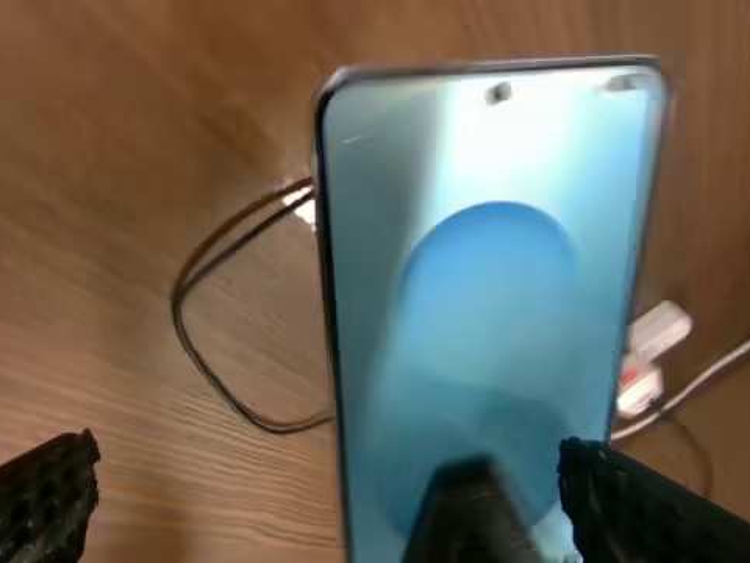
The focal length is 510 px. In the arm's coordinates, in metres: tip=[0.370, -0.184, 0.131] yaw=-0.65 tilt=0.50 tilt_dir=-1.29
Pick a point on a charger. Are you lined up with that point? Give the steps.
Charger: at (216, 387)
Going straight down, the gripper lands at: (183, 135)
Error right in the image ≈ -0.011 m, ignoring height (the point only appears right of the landing spot because of the viewpoint)
Error up in the image ≈ -0.156 m
Image right, in the arm's axes = (cos(yaw), sin(yaw)) = (cos(-0.65), sin(-0.65)) = (0.796, -0.605)
Image up, in the arm's axes = (-sin(yaw), cos(yaw)) = (0.605, 0.796)
Move = error right × image right + error up × image up = -0.011 × (0.796, -0.605) + (-0.156) × (0.605, 0.796) = (-0.103, -0.118) m
New position = tip + move = (0.370, -0.184) + (-0.103, -0.118) = (0.267, -0.302) m
Distance to move = √((-0.103)² + (-0.118)²) = 0.157 m
Lined up (within 0.02 m)? 0.157 ≥ 0.02, so no
